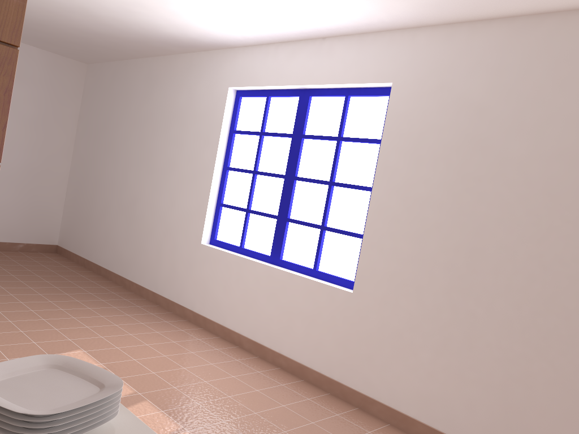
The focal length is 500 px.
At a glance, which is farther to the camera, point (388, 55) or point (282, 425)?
point (388, 55)

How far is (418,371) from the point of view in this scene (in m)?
3.02

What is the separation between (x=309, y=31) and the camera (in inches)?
146

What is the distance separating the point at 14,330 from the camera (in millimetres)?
3515

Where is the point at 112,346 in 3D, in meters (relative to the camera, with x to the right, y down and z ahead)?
(-1.25, 0.92, 3.56)

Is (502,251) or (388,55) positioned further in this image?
(388,55)

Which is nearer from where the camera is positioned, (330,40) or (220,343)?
(330,40)

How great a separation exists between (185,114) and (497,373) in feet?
11.8

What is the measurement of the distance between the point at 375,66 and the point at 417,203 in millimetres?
1021

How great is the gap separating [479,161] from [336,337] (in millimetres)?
1485

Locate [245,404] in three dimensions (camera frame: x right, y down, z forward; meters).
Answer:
(-0.26, 1.12, 3.01)

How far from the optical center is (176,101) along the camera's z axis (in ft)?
16.6

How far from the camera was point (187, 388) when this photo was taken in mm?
3077

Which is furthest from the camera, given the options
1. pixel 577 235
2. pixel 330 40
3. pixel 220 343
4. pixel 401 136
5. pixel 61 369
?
pixel 220 343

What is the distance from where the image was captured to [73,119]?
21.3 feet

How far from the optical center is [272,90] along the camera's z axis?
4.25m

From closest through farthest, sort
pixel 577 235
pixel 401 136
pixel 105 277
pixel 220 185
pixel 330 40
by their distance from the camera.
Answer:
pixel 577 235
pixel 401 136
pixel 330 40
pixel 220 185
pixel 105 277

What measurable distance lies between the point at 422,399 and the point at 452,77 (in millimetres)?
1947

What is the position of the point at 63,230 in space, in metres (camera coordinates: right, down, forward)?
(-2.94, 0.18, 6.53)

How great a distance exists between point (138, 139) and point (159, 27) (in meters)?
1.51

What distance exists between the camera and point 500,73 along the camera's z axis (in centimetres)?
285

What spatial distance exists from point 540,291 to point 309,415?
58.6 inches

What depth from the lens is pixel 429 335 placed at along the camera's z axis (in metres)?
2.99
